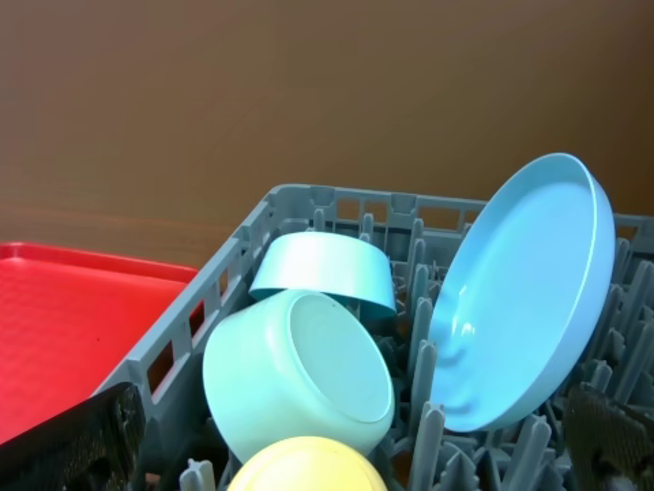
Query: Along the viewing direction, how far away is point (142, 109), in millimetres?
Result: 596
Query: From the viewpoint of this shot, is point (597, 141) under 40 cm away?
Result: Nope
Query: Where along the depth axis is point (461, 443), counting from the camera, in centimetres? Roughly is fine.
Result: 31
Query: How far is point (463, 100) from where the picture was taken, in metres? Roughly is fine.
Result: 0.53
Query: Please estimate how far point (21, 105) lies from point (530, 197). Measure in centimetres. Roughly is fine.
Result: 66
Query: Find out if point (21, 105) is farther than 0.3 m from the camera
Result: Yep
